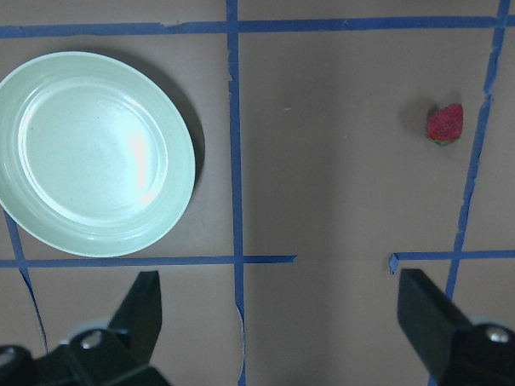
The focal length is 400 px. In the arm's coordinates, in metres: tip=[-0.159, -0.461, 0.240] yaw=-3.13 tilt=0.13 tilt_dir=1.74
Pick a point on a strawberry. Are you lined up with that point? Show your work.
Strawberry: pixel (444, 124)
Spot straight below the gripper: (261, 141)
Error right in the picture ≈ 0.163 m
Error up in the picture ≈ 0.018 m
Picture right, in the arm's axes = (cos(yaw), sin(yaw)) = (cos(-3.13), sin(-3.13)) = (-1.000, -0.012)
Picture up, in the arm's axes = (-sin(yaw), cos(yaw)) = (0.012, -1.000)
Move = error right · picture right + error up · picture up = 0.163 · (-1.000, -0.012) + 0.018 · (0.012, -1.000) = (-0.163, -0.020) m
Goal = tip + move = (-0.159, -0.461) + (-0.163, -0.020) = (-0.322, -0.481) m
Length of the move = √((-0.163)² + (-0.020)²) = 0.164 m
Lined up (within 0.02 m)? 0.164 ≥ 0.02, so no
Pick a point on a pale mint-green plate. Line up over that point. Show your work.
Pale mint-green plate: pixel (87, 154)
Spot straight below the gripper: (261, 141)
Error right in the picture ≈ -0.170 m
Error up in the picture ≈ -0.009 m
Picture right, in the arm's axes = (cos(yaw), sin(yaw)) = (cos(-3.13), sin(-3.13)) = (-1.000, -0.012)
Picture up, in the arm's axes = (-sin(yaw), cos(yaw)) = (0.012, -1.000)
Move = error right · picture right + error up · picture up = -0.170 · (-1.000, -0.012) + (-0.009) · (0.012, -1.000) = (0.170, 0.011) m
Goal = tip + move = (-0.159, -0.461) + (0.170, 0.011) = (0.011, -0.450) m
Length of the move = √(0.170² + 0.011²) = 0.170 m
Lined up before the move (within 0.02 m)? 0.170 ≥ 0.02, so no
